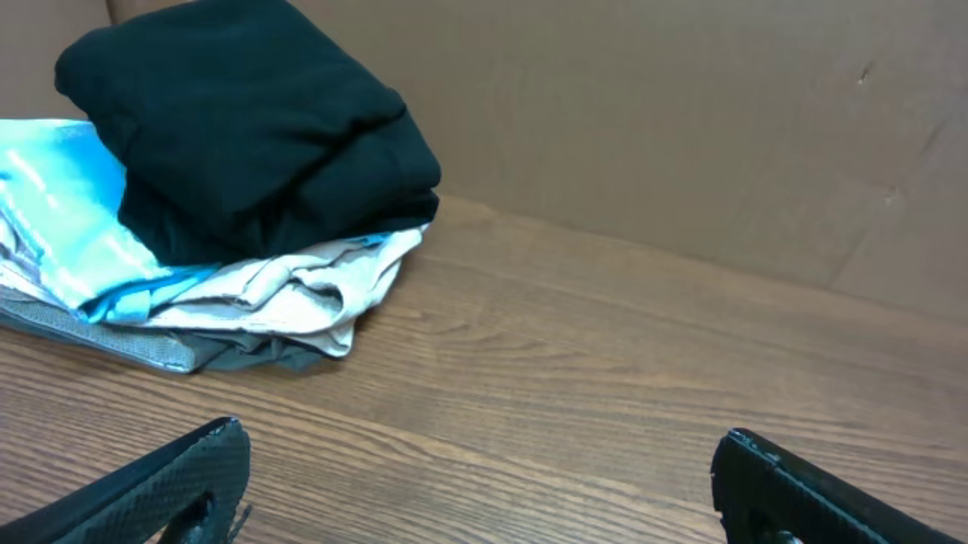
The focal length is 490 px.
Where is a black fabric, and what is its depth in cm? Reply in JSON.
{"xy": [269, 148], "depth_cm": 29.4}
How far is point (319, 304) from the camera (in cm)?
31.2
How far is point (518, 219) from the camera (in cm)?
59.6
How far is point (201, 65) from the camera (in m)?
0.30
